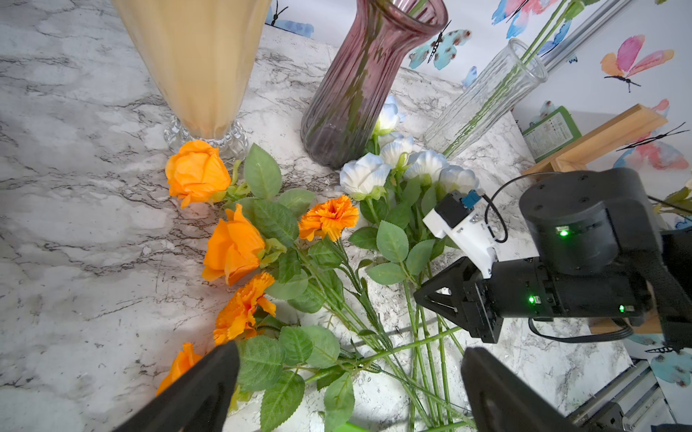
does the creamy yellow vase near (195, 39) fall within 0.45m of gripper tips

Yes.

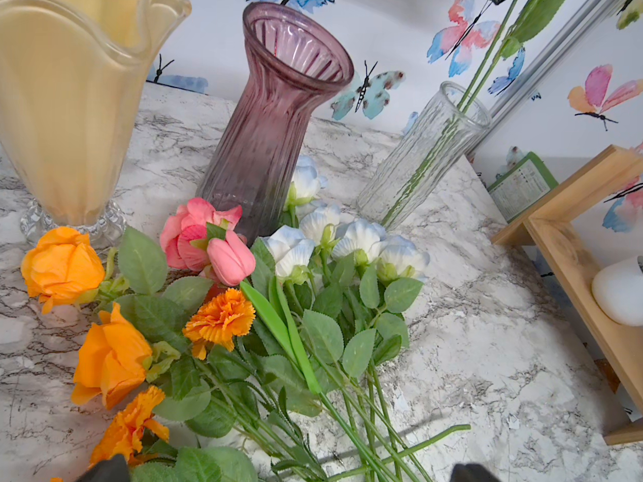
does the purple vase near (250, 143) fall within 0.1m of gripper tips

No.

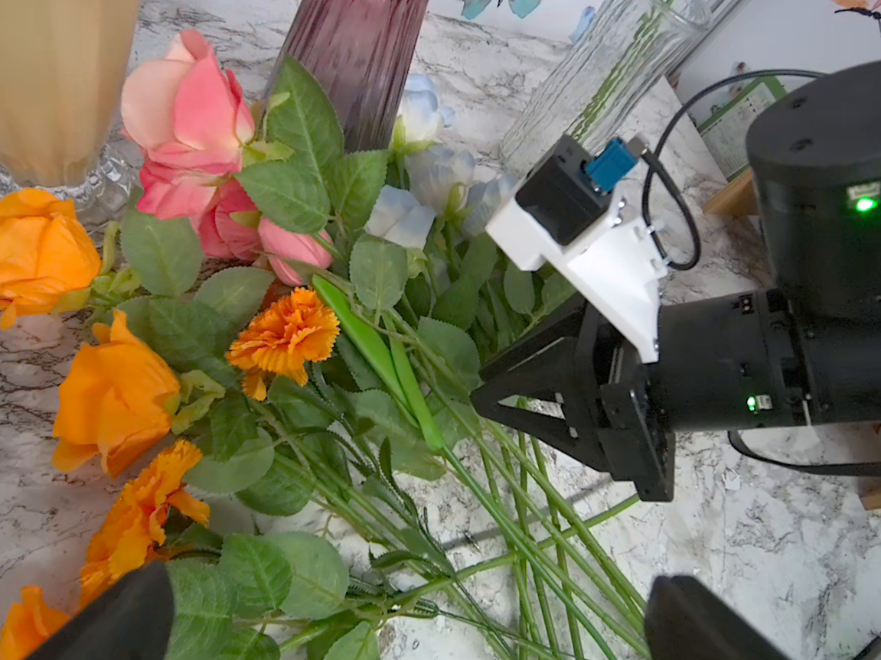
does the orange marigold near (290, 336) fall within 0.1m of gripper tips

No.

